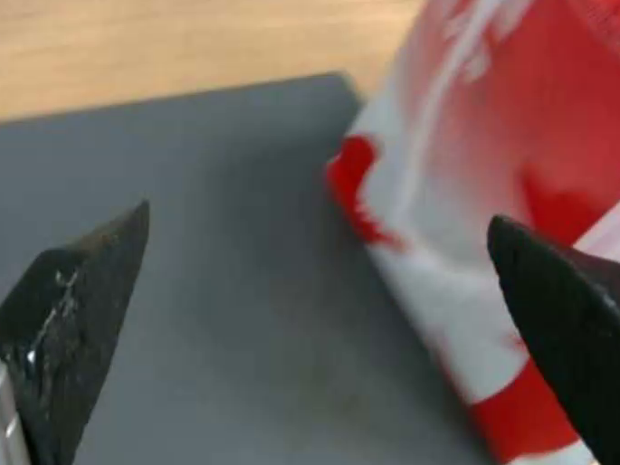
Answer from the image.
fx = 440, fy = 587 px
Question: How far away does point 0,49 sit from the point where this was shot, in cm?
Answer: 37.3 centimeters

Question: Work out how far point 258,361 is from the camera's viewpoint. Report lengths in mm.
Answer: 338 millimeters

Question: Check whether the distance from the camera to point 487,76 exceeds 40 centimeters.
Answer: no

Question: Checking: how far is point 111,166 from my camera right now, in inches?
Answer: 14.3 inches

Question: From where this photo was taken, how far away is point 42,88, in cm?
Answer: 37.3 centimeters

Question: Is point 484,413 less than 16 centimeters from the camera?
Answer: no

